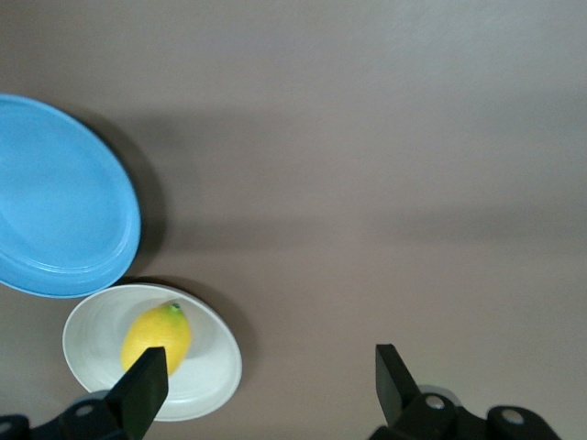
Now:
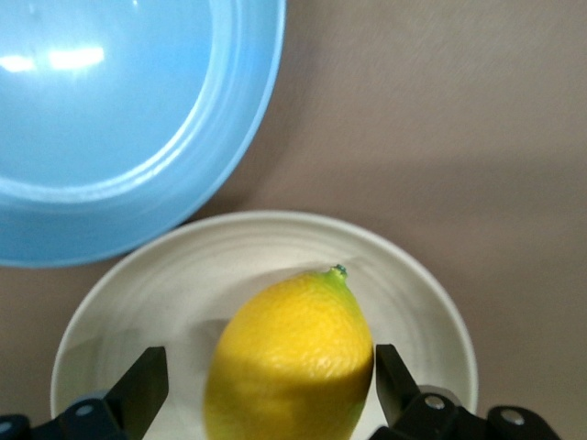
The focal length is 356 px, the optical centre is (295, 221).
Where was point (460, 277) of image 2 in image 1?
[235, 307]
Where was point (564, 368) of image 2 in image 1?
[288, 350]
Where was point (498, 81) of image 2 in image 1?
[242, 230]
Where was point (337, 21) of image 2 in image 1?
[167, 204]
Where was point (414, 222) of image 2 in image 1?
[212, 282]
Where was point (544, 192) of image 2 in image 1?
[267, 277]
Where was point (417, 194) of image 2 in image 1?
[212, 272]
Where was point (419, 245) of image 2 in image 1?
[215, 292]
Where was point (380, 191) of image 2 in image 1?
[194, 269]
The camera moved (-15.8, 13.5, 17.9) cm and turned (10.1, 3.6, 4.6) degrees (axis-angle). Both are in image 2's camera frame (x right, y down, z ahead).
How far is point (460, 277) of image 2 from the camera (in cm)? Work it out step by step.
Same point in image 1: (235, 307)
Lens distortion: small
Corrected for the turn = (235, 307) rotated by (-10.1, -3.6, -4.6) degrees = (217, 385)
Disparity in x = 217 − 460 = -243 px
Pixels from centre = 217 − 295 = -78 px
Depth = (focal length × move right − pixels from centre × move ahead) / disparity = (356 × (-15.8) − (-78) × 17.9) / (-243) = (-5624.8 − (-1396.2)) / (-243) = -4228.6 / (-243) = 17.4 cm
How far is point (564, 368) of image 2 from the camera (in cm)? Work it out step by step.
Same point in image 1: (288, 350)
Lens distortion: small
Corrected for the turn = (288, 350) rotated by (-10.1, -3.6, -4.6) degrees = (278, 428)
Disparity in x = 278 − 564 = -286 px
Pixels from centre = 278 − 295 = -17 px
Depth = (focal length × move right − pixels from centre × move ahead) / disparity = (356 × (-15.8) − (-17) × 17.9) / (-286) = (-5624.8 − (-304.3)) / (-286) = -5320.5 / (-286) = 18.6 cm
